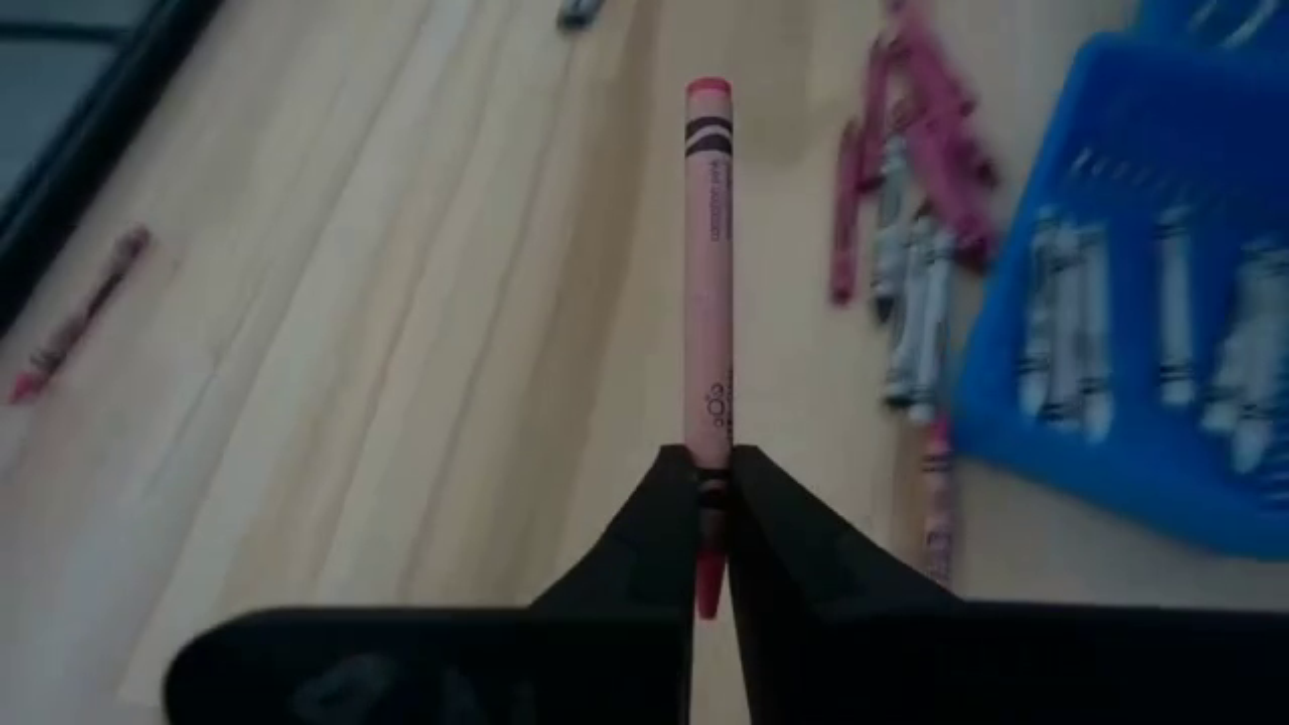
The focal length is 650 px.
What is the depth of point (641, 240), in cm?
27.7
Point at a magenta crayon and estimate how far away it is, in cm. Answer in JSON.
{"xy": [47, 361], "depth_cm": 28.0}
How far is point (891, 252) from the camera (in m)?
0.256
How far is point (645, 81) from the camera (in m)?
0.316
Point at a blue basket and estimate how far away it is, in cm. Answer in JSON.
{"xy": [1179, 111], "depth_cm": 22.7}
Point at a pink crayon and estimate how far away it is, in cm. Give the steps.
Location: (709, 123)
Edges: (707, 79), (707, 619)
Size in the image = 619 − 79 = 540 px
Physical size ≈ 8.8 cm
Distance = focal length × physical size ÷ size in the image = 650 × 8.8 ÷ 540 = 10.6 cm
